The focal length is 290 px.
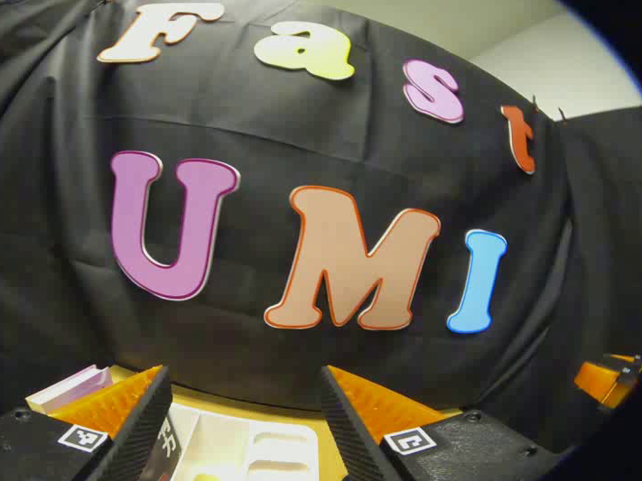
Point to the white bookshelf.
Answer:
(249, 475)

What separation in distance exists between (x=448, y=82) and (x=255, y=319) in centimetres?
81.1

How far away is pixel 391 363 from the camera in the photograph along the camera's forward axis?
2.060 ft

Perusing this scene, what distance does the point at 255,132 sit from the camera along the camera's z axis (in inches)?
20.36

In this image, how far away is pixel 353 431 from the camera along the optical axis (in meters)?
0.086

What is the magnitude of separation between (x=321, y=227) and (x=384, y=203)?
146 mm

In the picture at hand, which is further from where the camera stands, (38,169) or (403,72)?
(403,72)

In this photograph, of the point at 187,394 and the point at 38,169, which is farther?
the point at 187,394

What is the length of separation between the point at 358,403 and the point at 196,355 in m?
0.573

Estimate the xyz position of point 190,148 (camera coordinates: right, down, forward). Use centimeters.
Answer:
(-24.4, -20.7, 49.3)

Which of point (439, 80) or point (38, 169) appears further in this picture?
point (439, 80)

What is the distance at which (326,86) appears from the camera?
1.860 feet

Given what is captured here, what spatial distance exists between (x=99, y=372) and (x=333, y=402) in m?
0.369

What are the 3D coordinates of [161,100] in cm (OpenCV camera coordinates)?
(-32.3, -35.2, 48.4)

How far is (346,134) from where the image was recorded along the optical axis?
0.568 m

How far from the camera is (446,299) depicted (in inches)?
23.76

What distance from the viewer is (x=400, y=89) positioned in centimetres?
59.5

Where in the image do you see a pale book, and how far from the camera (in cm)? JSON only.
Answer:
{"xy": [69, 388], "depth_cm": 20.8}

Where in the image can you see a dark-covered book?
(163, 457)

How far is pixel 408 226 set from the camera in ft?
1.856
